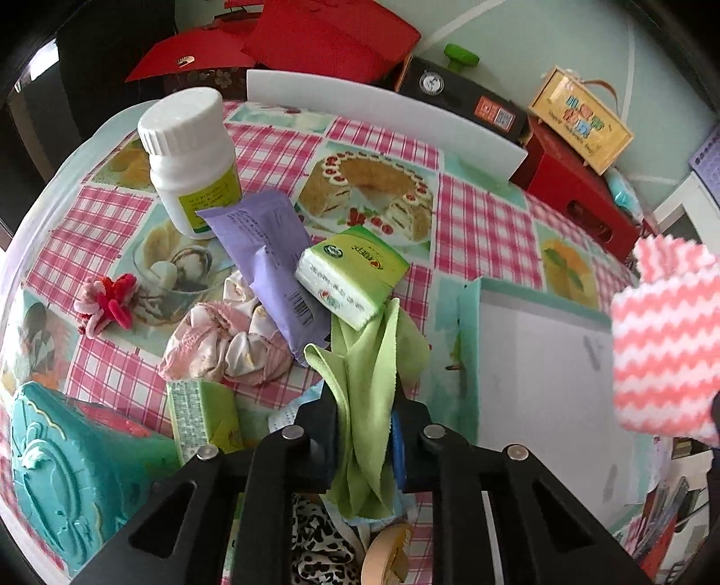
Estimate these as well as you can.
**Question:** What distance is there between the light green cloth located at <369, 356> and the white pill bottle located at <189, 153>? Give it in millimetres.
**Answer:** 138 millimetres

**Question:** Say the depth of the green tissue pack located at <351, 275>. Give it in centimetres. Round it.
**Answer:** 14 centimetres

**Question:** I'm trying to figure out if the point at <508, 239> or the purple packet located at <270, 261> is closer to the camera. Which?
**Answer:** the purple packet located at <270, 261>

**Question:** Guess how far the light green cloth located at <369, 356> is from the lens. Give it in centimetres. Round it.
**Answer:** 11 centimetres

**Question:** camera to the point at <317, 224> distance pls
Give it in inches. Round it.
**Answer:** 8 inches

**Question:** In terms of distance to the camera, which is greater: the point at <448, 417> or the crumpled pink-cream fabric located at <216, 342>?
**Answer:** the point at <448, 417>

